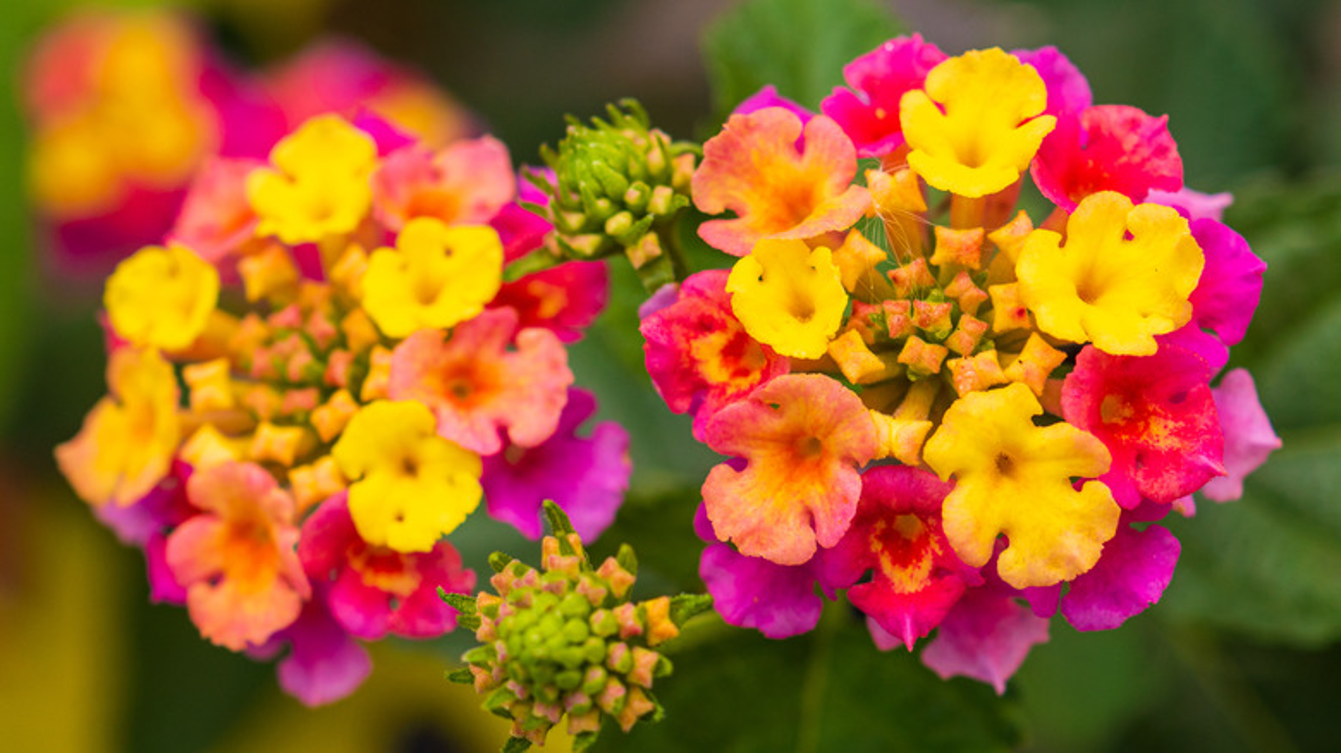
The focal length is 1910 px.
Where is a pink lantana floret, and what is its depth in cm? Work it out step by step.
Position in the image: (238, 556)
Opposite edges: (231, 463), (246, 647)
Apparent size = √((246 - 231)² + (647 - 463)²) = 185 px
Actual size ≈ 1.1 cm
Depth = focal length × actual size / apparent size = 1910 × 1.1 / 185 = 11.4 cm
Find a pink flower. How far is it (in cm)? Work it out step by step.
Position in the image: (485, 380)
Opposite edges: (391, 367), (566, 392)
Apparent size = √((566 - 391)² + (392 - 367)²) = 177 px
Actual size ≈ 1.0 cm
Depth = focal length × actual size / apparent size = 1910 × 1.0 / 177 = 10.8 cm
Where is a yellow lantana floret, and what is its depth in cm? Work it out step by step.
Position in the image: (1022, 489)
Opposite edges: (956, 401), (1085, 571)
Apparent size = √((1085 - 956)² + (571 - 401)²) = 213 px
Actual size ≈ 1.1 cm
Depth = focal length × actual size / apparent size = 1910 × 1.1 / 213 = 9.9 cm
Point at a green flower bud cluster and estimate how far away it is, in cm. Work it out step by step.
Position in the image: (618, 191)
Opposite edges: (593, 119), (650, 289)
Apparent size = √((650 - 593)² + (289 - 119)²) = 179 px
Actual size ≈ 1.0 cm
Depth = focal length × actual size / apparent size = 1910 × 1.0 / 179 = 10.7 cm
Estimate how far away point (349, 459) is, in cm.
11.0
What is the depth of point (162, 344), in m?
0.12
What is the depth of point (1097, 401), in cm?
10.2
